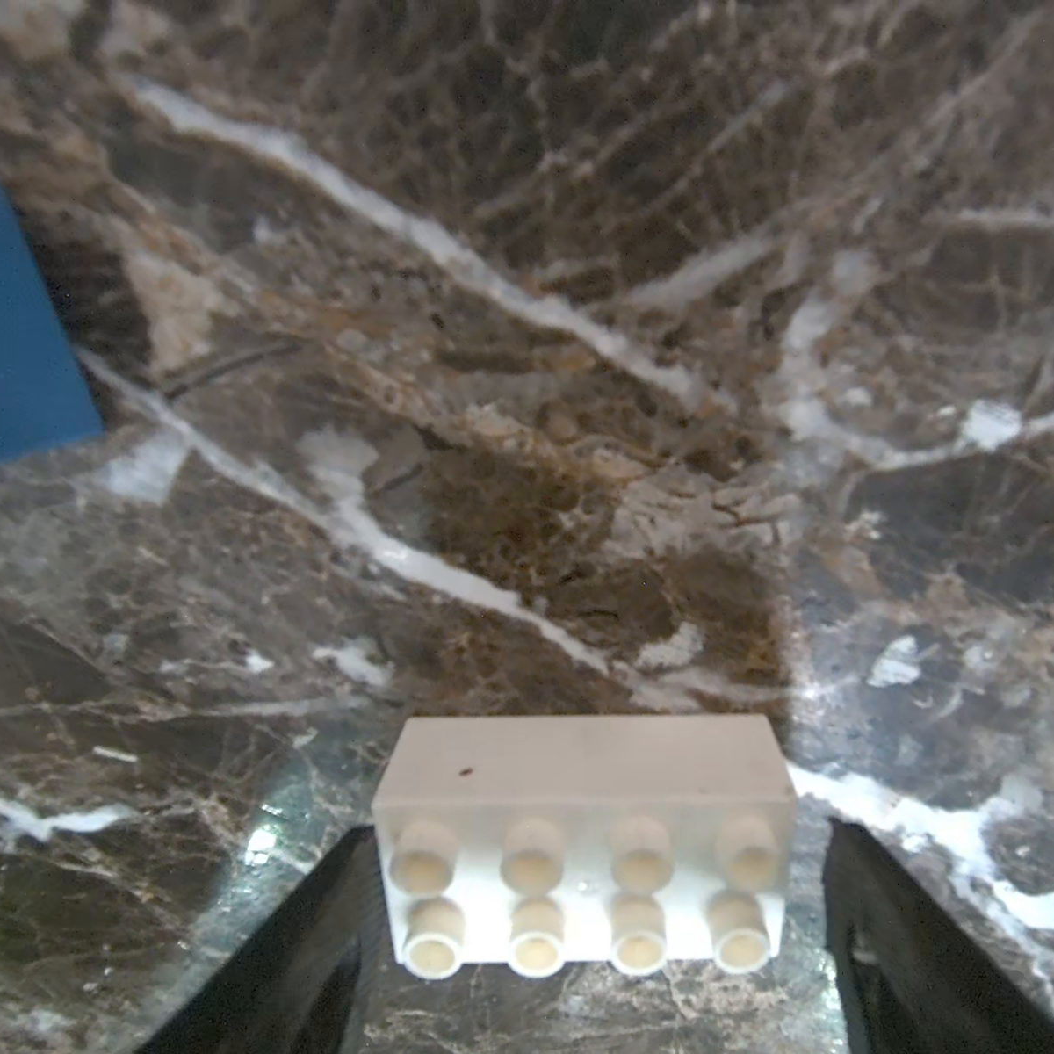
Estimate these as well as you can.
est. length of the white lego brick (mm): 62
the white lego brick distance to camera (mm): 89
